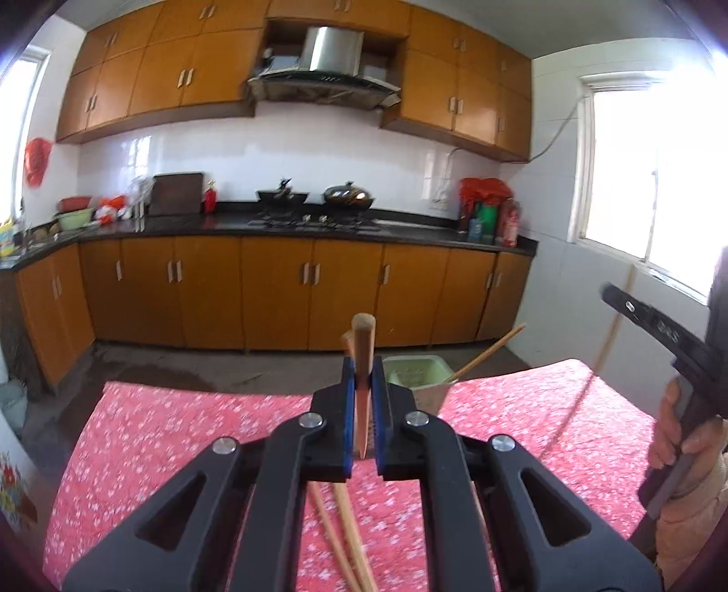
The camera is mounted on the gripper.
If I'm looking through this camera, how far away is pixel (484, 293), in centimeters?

Approximately 182.2 cm.

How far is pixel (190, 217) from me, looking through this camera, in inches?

Pixel (190, 217) sits about 58.8 in away.

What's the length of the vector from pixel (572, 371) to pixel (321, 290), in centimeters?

approx 126.4 cm

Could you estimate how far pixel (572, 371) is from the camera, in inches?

Estimated at 25.3 in.

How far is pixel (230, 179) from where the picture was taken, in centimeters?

Pixel (230, 179) sits about 168.1 cm away.

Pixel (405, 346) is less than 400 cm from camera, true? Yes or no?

Yes

